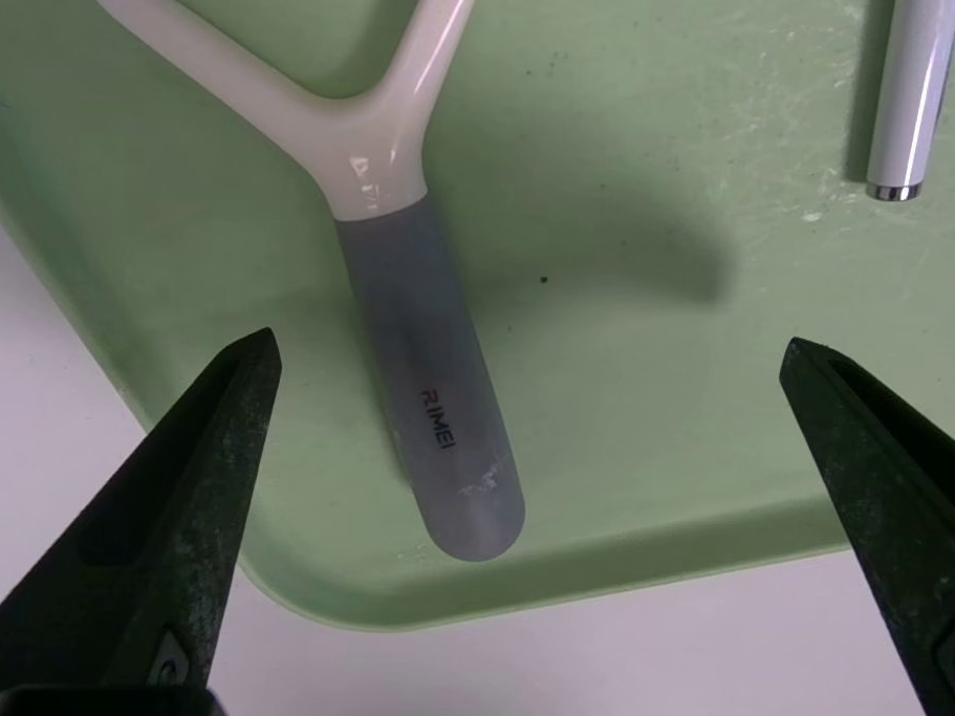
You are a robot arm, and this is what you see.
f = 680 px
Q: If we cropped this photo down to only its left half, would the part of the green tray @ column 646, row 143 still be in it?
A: No
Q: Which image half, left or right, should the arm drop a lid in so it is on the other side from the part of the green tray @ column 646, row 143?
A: Left
